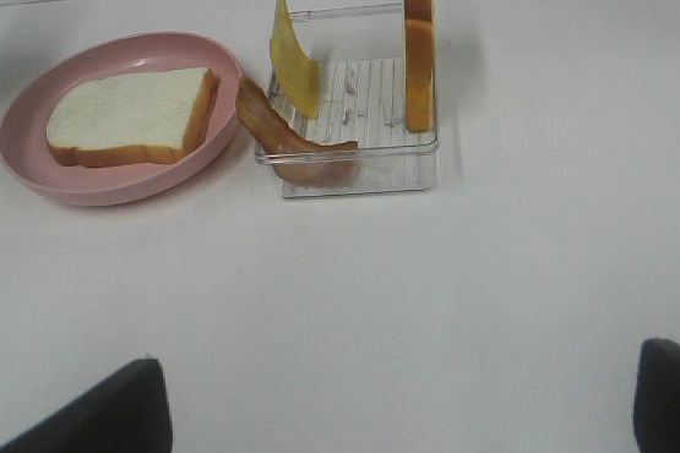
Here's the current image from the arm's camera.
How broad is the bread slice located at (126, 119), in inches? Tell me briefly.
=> 5.2 inches or so.
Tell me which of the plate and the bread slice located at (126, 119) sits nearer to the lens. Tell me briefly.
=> Going with the bread slice.
